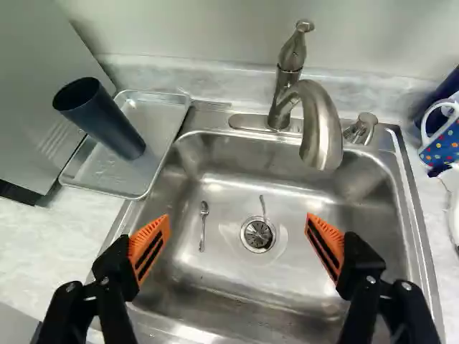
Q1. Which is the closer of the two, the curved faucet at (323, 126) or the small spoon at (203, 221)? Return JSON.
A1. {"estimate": "curved faucet"}

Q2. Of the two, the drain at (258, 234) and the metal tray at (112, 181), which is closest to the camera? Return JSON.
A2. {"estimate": "metal tray"}

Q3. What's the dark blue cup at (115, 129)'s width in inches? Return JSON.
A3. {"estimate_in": 3.2}

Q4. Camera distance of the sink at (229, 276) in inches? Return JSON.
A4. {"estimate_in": 19.6}

